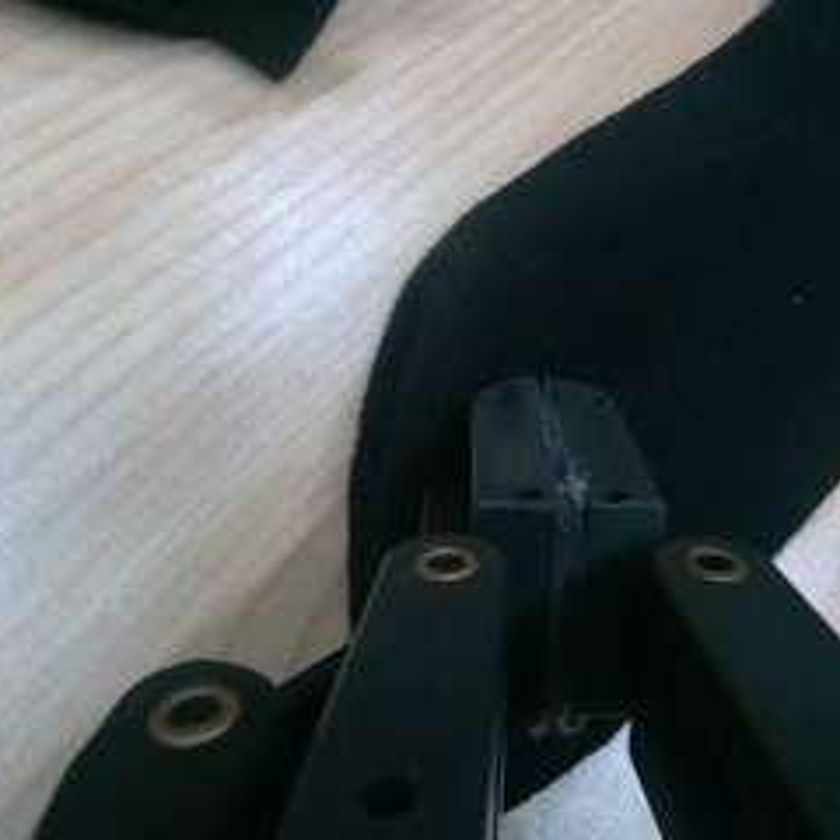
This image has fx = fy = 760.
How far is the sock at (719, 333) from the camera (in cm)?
13.6
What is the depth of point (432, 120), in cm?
14.0
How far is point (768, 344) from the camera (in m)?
0.125
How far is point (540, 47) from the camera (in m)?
0.157
